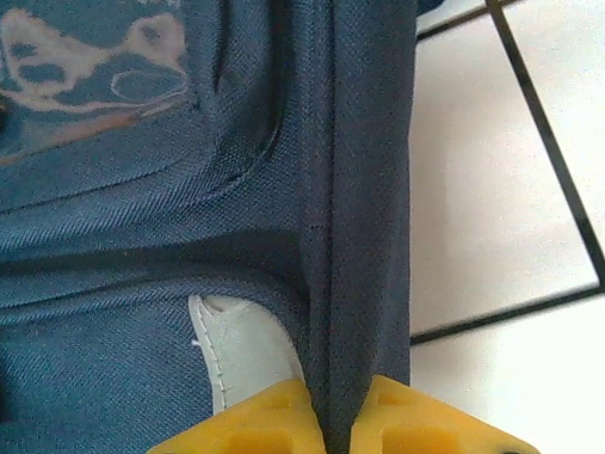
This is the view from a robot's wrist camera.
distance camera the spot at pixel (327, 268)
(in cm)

7.9 cm

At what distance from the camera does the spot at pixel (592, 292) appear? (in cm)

13.5 cm

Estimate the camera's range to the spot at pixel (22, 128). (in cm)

17.8 cm

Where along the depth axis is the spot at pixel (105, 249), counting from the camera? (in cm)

14.0 cm

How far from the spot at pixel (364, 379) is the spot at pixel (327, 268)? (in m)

0.019 m

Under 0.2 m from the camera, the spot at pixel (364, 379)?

Yes

